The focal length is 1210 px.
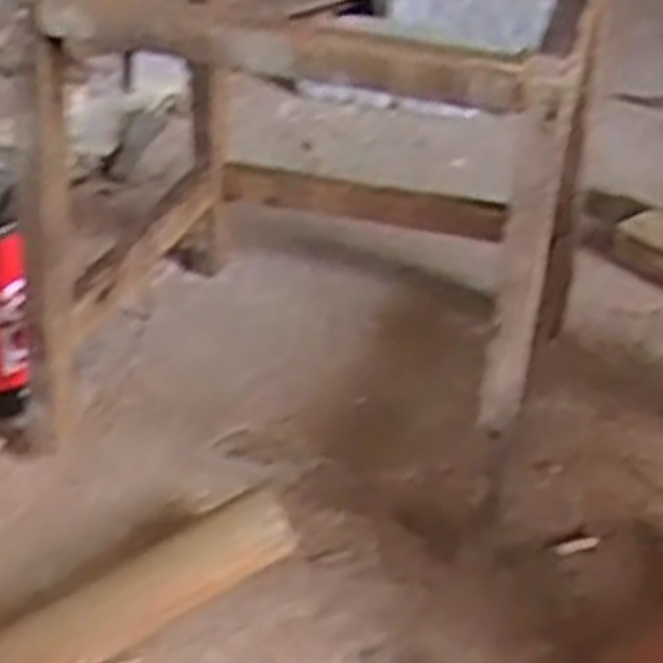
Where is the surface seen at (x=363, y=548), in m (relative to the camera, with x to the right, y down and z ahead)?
(0.021, 0.144, 0.804)

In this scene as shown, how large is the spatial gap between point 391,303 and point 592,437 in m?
0.209

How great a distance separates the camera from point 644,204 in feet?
3.661

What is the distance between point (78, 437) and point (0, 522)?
90 mm

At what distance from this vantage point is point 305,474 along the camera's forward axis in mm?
856

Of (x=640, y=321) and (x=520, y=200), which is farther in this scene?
(x=640, y=321)

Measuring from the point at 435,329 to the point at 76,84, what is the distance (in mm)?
592

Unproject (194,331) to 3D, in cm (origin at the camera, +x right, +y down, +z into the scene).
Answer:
(-11.3, 0.0, 99.0)

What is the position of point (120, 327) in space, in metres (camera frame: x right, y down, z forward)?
(-0.179, -0.003, 1.014)

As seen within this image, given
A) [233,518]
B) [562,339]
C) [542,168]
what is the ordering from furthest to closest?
[562,339], [233,518], [542,168]

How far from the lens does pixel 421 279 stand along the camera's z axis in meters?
1.055

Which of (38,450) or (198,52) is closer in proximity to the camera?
(198,52)

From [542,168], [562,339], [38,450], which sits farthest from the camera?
[562,339]

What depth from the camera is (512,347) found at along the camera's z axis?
69.4 cm

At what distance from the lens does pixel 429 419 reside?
891 mm

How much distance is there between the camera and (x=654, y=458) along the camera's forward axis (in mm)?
884

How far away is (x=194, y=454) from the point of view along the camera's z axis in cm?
87.9

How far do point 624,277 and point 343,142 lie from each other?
1.136 ft

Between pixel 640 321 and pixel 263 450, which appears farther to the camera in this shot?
pixel 640 321

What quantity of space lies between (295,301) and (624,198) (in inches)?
12.98

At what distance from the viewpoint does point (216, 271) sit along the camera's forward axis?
3.436 ft

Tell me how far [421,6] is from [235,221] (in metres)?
0.546

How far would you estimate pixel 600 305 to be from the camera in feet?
3.437
